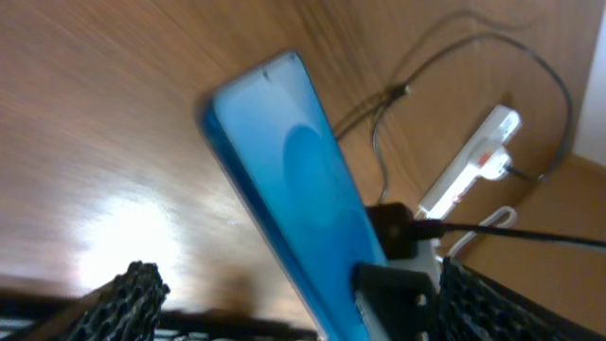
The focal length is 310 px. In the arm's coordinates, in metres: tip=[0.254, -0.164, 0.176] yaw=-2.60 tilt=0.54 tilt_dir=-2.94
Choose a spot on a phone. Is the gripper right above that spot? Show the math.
Phone: at (263, 122)
Spot straight below the gripper: (180, 87)
Offset right in the image ≈ 0.008 m
Offset up in the image ≈ 0.034 m (as if seen from straight overhead; perspective puts the point's pixel below the landing spot)
Image right, in the arm's axes = (cos(yaw), sin(yaw)) = (cos(-2.60), sin(-2.60)) = (-0.857, -0.516)
Image up, in the arm's axes = (-sin(yaw), cos(yaw)) = (0.516, -0.857)
Move = offset right · image right + offset up · image up = 0.008 · (-0.857, -0.516) + 0.034 · (0.516, -0.857) = (0.011, -0.033) m
Goal = tip + move = (0.254, -0.164) + (0.011, -0.033) = (0.265, -0.197) m
Distance to move = √(0.011² + (-0.033)²) = 0.035 m
Lined up (within 0.02 m)? 0.035 ≥ 0.02, so no
